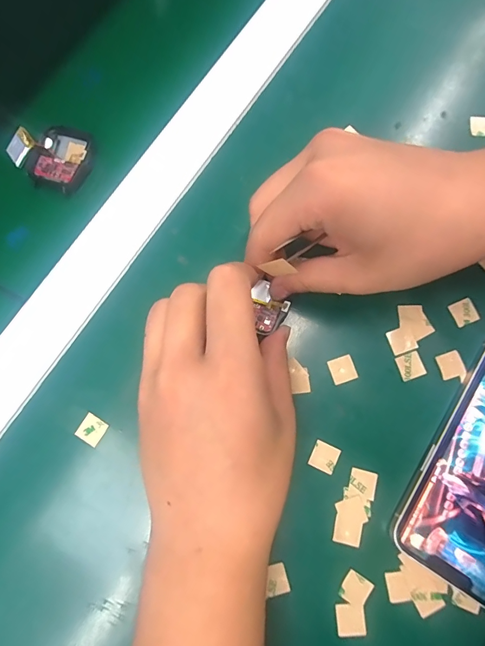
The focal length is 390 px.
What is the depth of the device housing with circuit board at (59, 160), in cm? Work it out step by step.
Edges: (30, 151), (91, 170)
Physical size ≈ 4.4 cm
Size in the image = sqrt((91 - 30)^2 + (170 - 151)^2) = 64 px
Depth = focal length * physical size / size in the image = 390 * 4.4 / 64 = 26.8 cm
